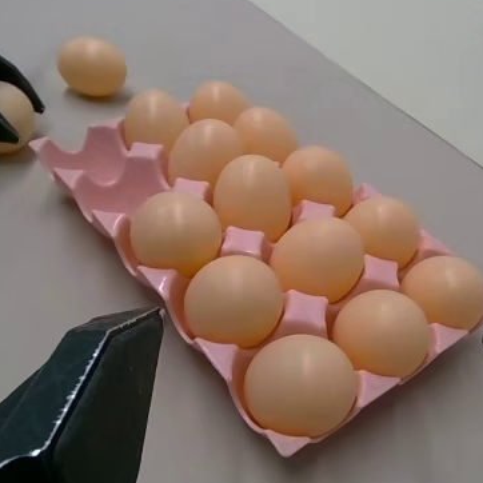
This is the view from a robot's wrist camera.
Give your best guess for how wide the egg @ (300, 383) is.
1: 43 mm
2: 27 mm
1: 43 mm

